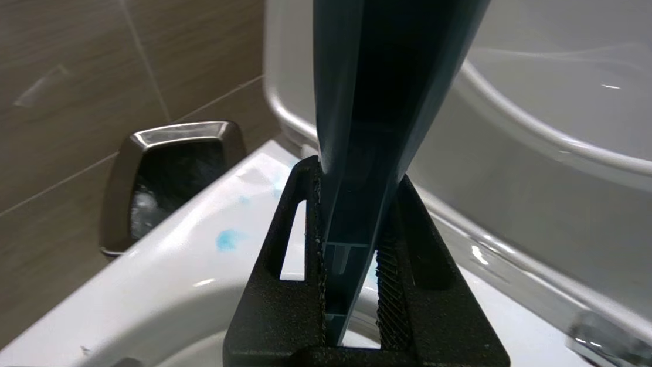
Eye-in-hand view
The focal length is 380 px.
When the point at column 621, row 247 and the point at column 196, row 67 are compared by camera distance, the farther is the point at column 196, row 67.
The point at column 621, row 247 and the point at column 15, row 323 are 78 cm apart.
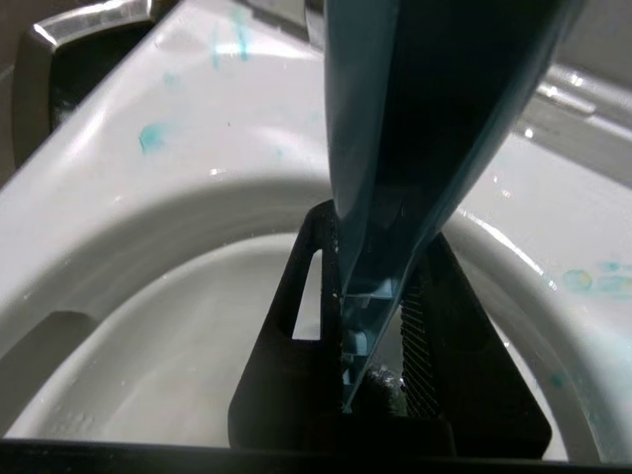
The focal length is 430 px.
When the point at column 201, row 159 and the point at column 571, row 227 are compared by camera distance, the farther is the point at column 201, row 159.
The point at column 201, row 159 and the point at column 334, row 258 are 13 cm apart.
